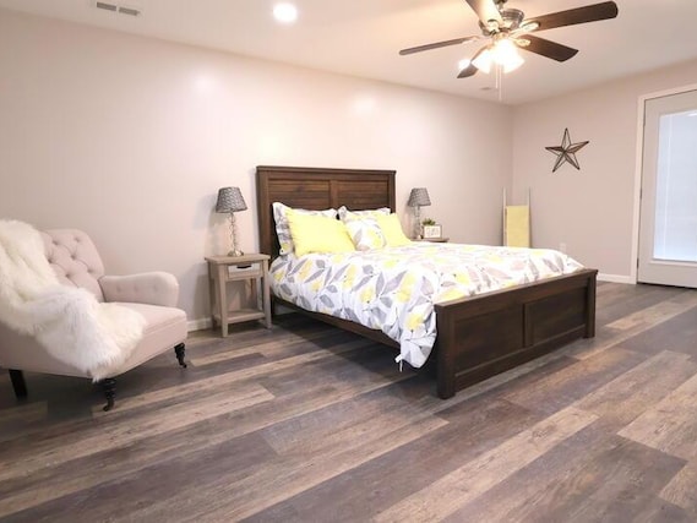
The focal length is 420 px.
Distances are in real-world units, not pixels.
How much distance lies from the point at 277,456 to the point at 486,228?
4984 millimetres

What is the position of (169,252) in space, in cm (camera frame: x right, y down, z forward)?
(-154, -7, 364)

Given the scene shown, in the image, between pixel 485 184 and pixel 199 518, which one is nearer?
pixel 199 518

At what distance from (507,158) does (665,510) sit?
18.0 feet

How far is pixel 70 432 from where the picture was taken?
81.9 inches

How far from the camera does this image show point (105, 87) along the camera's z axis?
3.29m

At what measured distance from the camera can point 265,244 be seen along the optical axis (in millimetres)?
4034

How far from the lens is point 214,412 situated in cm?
225

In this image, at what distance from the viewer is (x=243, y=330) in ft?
12.3

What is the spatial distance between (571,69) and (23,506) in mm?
5522

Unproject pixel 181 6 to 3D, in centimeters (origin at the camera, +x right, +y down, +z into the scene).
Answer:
(-115, -177, 293)

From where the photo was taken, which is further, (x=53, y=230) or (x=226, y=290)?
(x=226, y=290)

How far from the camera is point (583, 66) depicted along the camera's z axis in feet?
14.6

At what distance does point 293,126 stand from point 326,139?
1.28ft

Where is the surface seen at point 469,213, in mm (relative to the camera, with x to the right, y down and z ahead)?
(1685, -663, 5823)

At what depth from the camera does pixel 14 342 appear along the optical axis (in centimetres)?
232

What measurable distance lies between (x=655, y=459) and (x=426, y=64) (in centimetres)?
378

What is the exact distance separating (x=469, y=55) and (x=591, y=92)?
2.29m

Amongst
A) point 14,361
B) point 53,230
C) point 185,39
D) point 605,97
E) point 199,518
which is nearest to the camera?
point 199,518

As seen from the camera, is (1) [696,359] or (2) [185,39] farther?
(2) [185,39]

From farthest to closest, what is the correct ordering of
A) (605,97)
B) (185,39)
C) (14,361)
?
(605,97) → (185,39) → (14,361)

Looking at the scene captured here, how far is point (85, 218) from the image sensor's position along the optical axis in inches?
129

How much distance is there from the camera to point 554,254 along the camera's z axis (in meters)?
3.14
